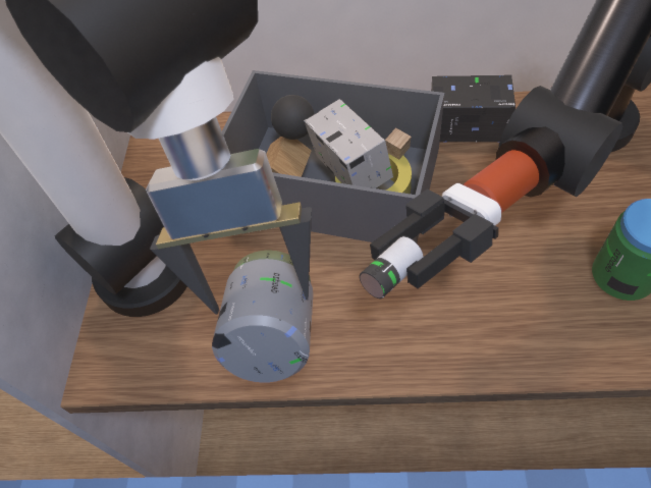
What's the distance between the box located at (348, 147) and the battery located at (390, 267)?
0.273 m
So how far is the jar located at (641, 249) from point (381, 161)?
0.340 m
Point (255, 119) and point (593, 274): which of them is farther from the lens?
Point (255, 119)
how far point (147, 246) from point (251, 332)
0.310 m
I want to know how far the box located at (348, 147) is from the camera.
0.778 m
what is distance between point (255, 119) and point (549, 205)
0.478 m
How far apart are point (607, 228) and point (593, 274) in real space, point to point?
0.090 m
